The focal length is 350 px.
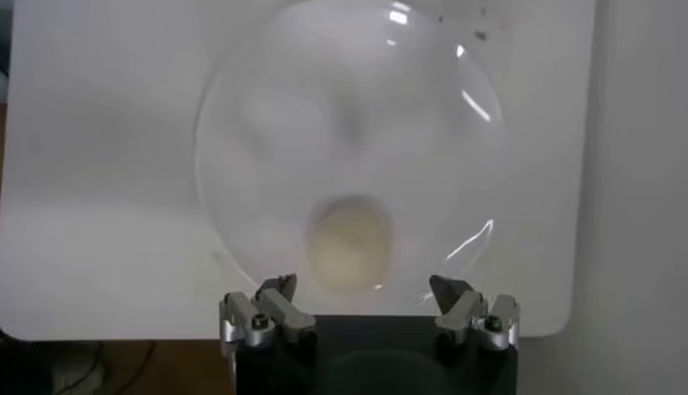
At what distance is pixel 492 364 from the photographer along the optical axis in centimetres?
13.5

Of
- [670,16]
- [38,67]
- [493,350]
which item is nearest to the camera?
[493,350]

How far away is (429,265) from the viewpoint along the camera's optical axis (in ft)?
1.300

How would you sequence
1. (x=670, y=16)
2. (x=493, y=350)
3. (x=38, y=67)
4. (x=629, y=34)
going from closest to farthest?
(x=493, y=350), (x=38, y=67), (x=670, y=16), (x=629, y=34)

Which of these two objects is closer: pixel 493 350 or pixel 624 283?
pixel 493 350

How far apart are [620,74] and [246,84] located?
0.419 meters

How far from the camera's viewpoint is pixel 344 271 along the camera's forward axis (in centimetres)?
37.3

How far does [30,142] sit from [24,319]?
0.160 metres

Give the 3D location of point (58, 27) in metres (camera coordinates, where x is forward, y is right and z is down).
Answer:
(0.318, -0.263, -0.156)

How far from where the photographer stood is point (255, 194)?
353 mm

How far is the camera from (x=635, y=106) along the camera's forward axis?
38.3cm

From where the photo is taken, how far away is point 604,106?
0.420m

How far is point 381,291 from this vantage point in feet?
1.261

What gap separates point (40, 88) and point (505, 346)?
41.5 cm

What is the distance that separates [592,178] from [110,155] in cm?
53.6

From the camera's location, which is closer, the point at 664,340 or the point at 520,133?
the point at 664,340

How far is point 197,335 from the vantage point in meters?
0.348

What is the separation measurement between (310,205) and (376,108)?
12.6 cm

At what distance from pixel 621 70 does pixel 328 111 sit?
1.122ft

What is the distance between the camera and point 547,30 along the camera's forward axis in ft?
1.410

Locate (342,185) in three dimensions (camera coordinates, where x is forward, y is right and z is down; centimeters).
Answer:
(37.5, -0.6, -1.5)

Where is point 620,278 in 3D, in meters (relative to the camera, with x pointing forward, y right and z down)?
(0.386, 0.302, 0.088)
